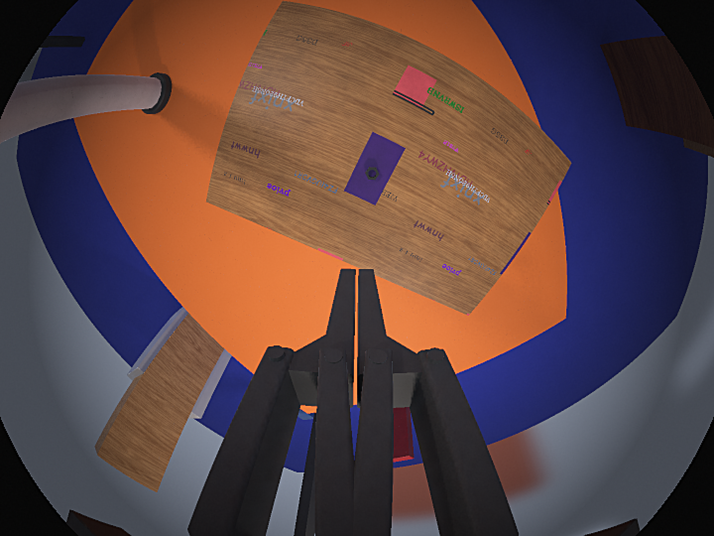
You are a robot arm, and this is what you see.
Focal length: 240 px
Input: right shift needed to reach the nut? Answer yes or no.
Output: yes
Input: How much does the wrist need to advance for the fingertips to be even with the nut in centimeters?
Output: 29.4
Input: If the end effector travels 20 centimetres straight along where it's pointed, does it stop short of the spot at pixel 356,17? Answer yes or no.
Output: yes
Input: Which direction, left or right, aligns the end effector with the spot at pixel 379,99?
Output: right
